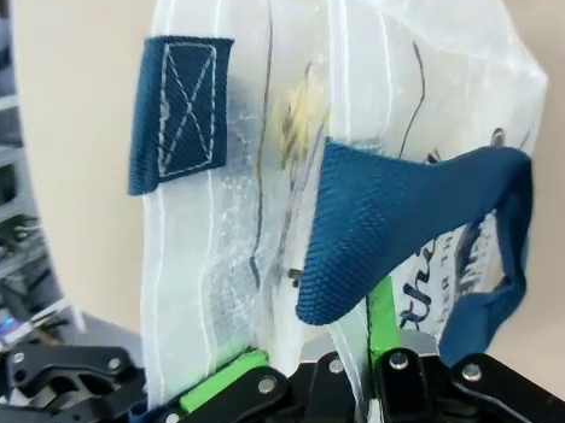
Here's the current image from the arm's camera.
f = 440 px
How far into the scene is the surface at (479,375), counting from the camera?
about 92 mm

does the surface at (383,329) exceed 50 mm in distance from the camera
yes

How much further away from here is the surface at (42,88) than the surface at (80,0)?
about 74 mm

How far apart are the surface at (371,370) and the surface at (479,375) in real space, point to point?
about 28 mm

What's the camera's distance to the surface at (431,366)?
about 103 mm

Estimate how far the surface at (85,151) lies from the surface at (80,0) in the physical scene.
about 201 mm

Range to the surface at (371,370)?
about 106 mm

